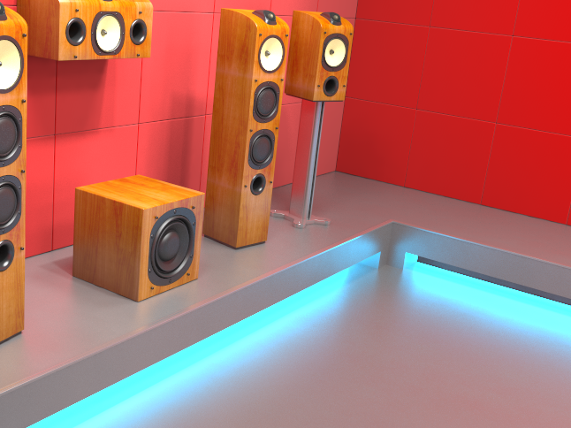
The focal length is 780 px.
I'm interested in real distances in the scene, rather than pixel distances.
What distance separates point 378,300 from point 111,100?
5.18ft

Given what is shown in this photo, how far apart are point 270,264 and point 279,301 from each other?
326 millimetres

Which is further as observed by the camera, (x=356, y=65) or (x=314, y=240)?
(x=356, y=65)

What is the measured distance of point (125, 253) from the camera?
2840 millimetres

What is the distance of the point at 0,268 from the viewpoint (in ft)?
7.64

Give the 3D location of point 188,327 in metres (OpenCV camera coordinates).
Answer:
(-0.36, 0.42, 2.85)

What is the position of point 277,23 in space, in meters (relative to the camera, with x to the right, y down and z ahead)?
(-0.04, -0.82, 3.37)

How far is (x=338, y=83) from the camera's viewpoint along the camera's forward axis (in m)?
3.86

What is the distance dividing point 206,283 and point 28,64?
1.09 metres

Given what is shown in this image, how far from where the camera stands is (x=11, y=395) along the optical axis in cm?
217

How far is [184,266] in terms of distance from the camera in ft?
9.94

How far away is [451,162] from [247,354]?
7.55 feet

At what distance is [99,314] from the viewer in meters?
2.71

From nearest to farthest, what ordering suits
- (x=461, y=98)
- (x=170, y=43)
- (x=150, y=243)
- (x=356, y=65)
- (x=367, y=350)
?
(x=150, y=243), (x=367, y=350), (x=170, y=43), (x=461, y=98), (x=356, y=65)

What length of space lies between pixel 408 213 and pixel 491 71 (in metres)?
0.99

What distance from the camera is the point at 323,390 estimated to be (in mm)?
2900

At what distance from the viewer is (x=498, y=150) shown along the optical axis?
4729 mm

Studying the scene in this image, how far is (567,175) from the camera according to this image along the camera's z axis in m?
4.55

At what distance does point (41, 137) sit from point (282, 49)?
3.59 ft

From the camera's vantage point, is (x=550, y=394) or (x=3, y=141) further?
(x=550, y=394)

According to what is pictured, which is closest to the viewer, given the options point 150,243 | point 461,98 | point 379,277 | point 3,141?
point 3,141

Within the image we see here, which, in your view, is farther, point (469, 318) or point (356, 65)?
point (356, 65)

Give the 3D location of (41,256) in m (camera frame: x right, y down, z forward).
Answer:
(-1.01, 0.17, 3.19)
